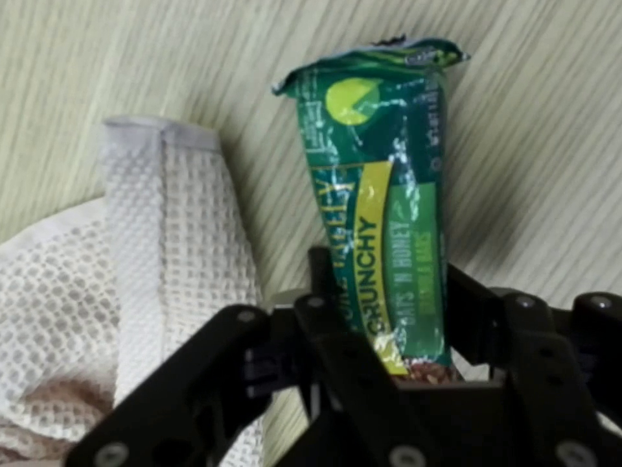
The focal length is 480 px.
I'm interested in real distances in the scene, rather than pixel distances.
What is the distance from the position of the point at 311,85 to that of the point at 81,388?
0.146m

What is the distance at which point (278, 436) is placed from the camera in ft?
0.658

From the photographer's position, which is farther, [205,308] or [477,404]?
[205,308]

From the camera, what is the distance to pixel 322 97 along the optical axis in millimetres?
122

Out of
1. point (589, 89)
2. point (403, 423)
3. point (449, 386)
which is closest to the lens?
point (403, 423)

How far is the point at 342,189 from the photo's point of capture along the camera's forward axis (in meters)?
0.130

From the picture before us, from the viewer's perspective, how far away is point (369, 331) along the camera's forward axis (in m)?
0.143

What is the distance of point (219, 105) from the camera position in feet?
0.514

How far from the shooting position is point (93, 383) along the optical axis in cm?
18.2

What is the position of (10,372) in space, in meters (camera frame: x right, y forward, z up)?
(-0.109, 0.167, -0.050)

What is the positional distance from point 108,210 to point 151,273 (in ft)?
0.081

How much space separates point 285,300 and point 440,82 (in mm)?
73

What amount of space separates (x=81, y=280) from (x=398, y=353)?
0.114m

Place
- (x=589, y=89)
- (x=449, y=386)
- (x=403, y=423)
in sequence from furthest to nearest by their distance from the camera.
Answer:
(x=589, y=89) → (x=449, y=386) → (x=403, y=423)

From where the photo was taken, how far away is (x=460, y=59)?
13.9 centimetres

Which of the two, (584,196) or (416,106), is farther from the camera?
(584,196)

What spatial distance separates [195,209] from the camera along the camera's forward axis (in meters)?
0.148

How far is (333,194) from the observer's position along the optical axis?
13.1 centimetres

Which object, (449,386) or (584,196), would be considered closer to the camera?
(449,386)

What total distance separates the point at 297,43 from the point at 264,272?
0.080 m

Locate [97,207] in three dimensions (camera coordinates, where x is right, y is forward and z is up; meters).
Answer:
(-0.075, 0.163, 0.009)

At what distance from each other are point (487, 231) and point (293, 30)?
0.093 metres

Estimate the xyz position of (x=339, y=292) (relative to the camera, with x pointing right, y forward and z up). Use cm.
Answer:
(0.8, 14.2, -1.7)
